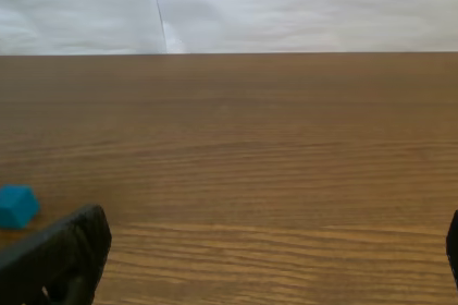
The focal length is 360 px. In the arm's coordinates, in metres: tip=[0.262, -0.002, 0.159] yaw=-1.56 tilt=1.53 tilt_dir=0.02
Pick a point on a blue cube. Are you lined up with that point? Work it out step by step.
Blue cube: at (12, 205)
Going straight down, the gripper lands: below the image
Gap right in the image ≈ -0.239 m
Gap up in the image ≈ 0.153 m
Image right, in the arm's axes = (cos(yaw), sin(yaw)) = (cos(-1.56), sin(-1.56)) = (0.011, -1.000)
Image up, in the arm's axes = (-sin(yaw), cos(yaw)) = (1.000, 0.011)
Move = gap right × image right + gap up × image up = -0.239 × (0.011, -1.000) + 0.153 × (1.000, 0.011) = (0.150, 0.241) m
Target = tip + move = (0.262, -0.002) + (0.150, 0.241) = (0.412, 0.239) m
Length of the move = √(0.150² + 0.241²) = 0.284 m
Lined up (within 0.02 m)? 0.284 ≥ 0.02, so no
